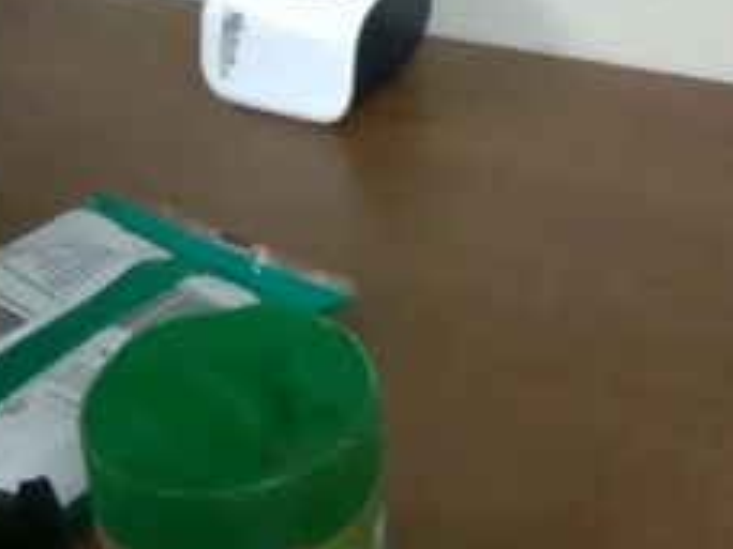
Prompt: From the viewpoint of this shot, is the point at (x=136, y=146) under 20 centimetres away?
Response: no

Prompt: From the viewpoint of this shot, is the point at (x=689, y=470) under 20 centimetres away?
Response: no

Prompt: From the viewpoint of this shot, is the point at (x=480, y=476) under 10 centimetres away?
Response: no

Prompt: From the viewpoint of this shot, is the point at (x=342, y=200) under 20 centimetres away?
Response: no

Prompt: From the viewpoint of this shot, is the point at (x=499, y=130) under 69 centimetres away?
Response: yes

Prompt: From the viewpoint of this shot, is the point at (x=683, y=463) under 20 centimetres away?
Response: no

